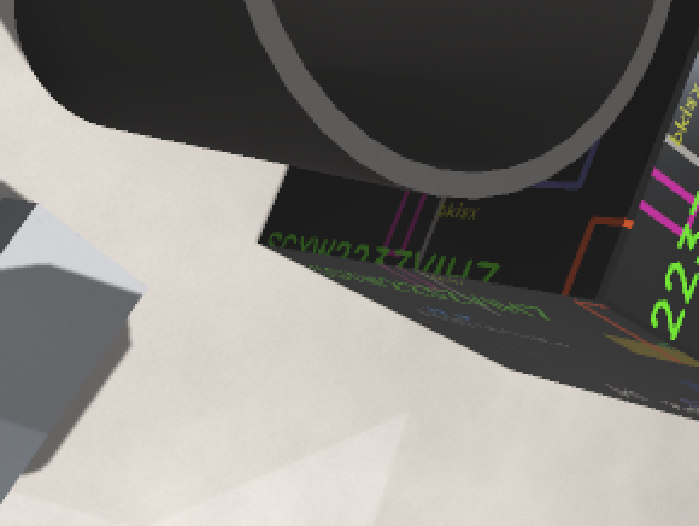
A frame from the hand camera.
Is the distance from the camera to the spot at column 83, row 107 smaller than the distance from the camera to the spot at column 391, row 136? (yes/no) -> no
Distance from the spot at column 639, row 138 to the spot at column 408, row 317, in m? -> 0.104 m
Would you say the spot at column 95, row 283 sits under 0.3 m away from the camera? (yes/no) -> yes
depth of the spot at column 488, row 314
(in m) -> 0.189 m
